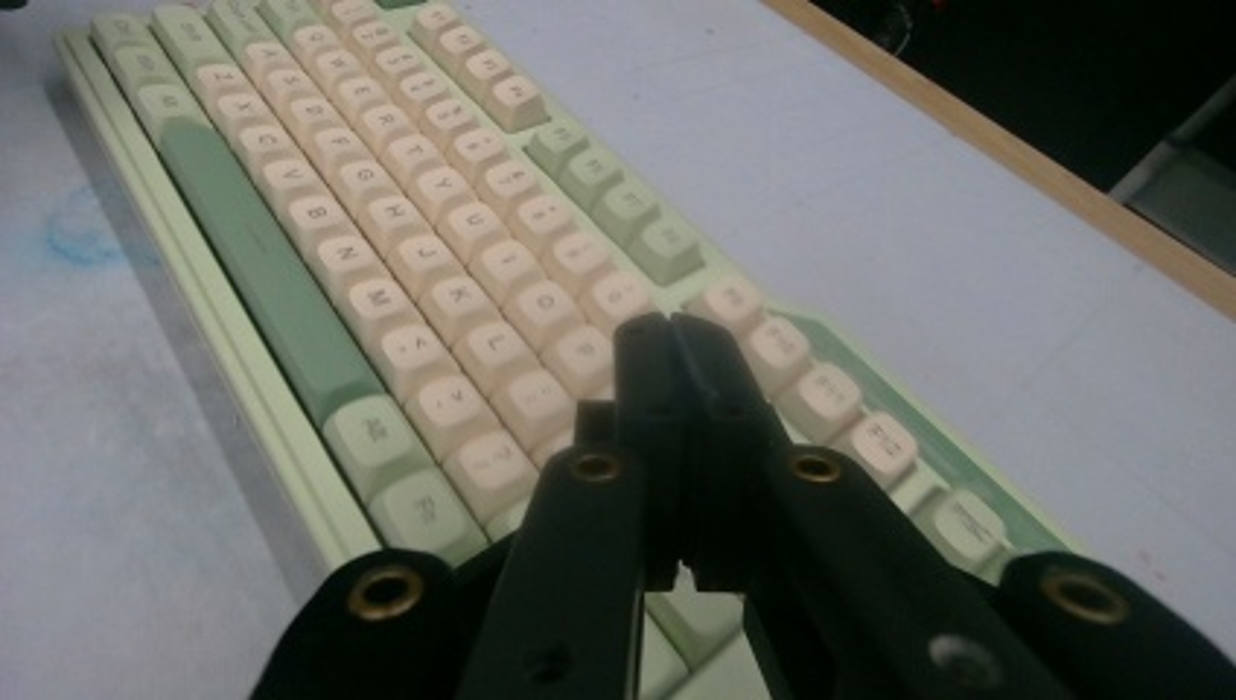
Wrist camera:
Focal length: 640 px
The camera is separated from the Ctrl key @ (424, 517) by 14cm.
The real-world distance between the green space bar @ (327, 371) and the Ctrl key @ (424, 517) is approximately 5cm.
Along the camera's viewing axis, the keyboard is 18cm out.
